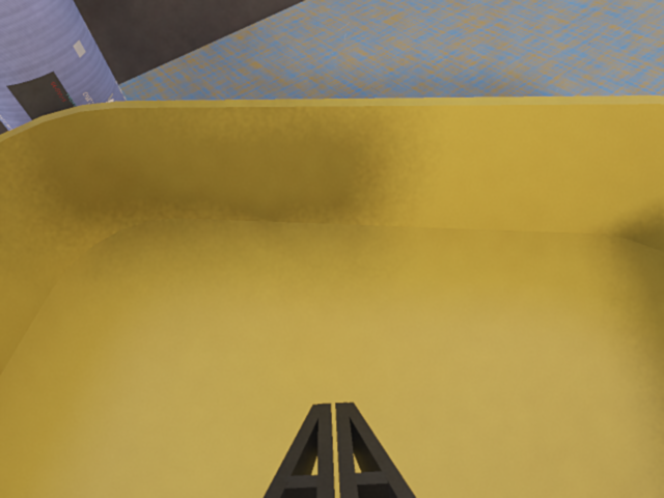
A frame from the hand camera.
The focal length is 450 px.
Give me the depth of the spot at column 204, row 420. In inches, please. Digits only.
6.8
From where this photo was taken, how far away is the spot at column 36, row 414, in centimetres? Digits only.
18.1
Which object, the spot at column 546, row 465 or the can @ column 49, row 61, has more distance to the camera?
can @ column 49, row 61
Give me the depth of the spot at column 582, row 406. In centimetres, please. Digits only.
16.1
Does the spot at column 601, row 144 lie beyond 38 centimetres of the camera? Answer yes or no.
no
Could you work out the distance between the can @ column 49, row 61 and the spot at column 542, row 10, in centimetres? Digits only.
32.8
